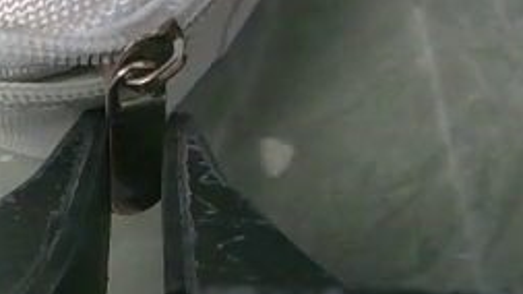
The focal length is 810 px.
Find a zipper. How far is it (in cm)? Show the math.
Location: (147, 65)
Edge pixels: (105, 109), (166, 120)
Span in pixels = √((166 - 105)² + (120 - 109)²) = 62 px
Physical span ≈ 1.0 cm
Depth = focal length × physical span / span in pixels = 810 × 1.0 / 62 = 13.1 cm
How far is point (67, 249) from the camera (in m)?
0.09
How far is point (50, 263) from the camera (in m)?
0.08
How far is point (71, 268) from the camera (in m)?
0.08
